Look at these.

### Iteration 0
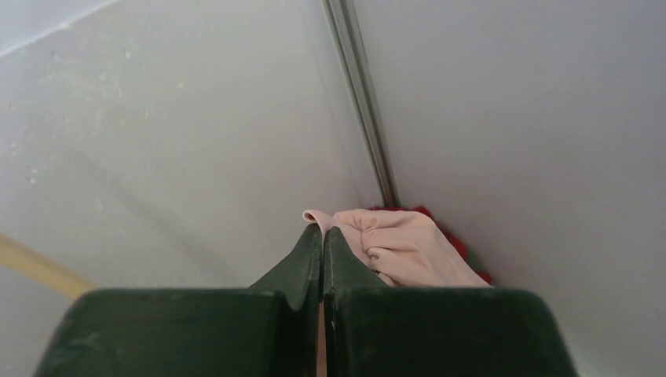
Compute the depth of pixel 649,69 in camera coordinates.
0.216 metres


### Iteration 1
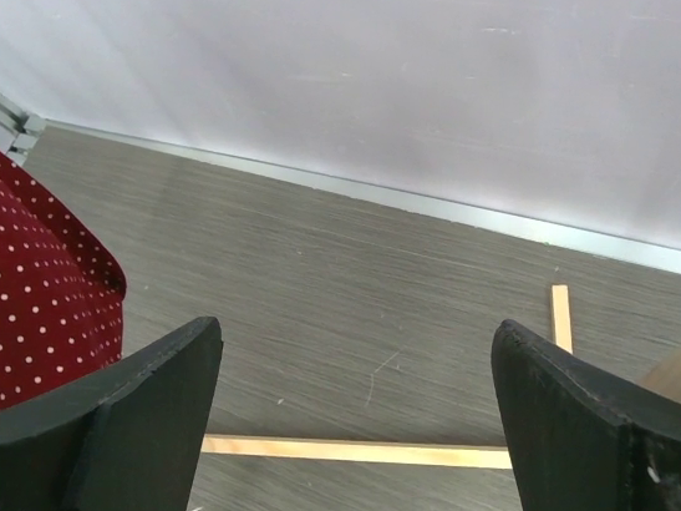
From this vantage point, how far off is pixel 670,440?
0.063 metres

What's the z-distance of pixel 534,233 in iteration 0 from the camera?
0.420 metres

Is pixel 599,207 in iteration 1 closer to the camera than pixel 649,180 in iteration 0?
No

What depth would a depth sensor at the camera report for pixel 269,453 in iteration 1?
0.472 metres

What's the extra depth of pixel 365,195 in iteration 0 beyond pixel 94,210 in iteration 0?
0.280 metres

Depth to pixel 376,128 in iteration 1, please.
0.458 metres

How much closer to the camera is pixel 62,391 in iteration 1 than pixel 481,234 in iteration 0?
0.443 metres

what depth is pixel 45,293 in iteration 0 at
0.491 metres

